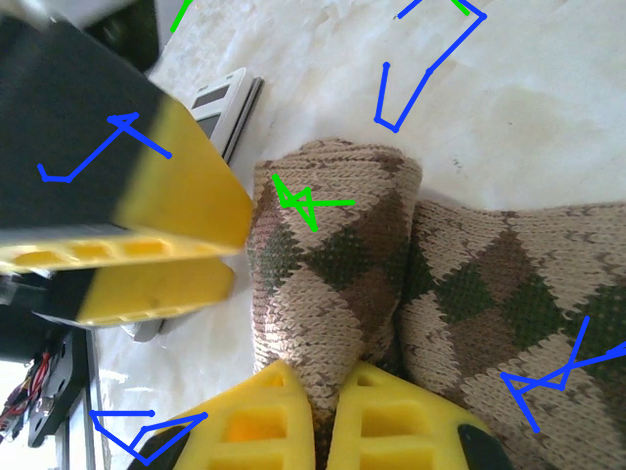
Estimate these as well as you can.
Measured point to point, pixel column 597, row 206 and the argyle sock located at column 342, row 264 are 5 centimeters apart.
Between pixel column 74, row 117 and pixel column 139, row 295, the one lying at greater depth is pixel column 139, row 295.
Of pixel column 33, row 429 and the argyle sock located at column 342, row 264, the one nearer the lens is the argyle sock located at column 342, row 264.
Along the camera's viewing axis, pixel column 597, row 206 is 8 centimeters out.
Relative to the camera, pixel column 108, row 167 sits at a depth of 8 centimeters.
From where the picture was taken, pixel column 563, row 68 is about 11 centimeters away.
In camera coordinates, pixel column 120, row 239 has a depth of 8 centimeters.
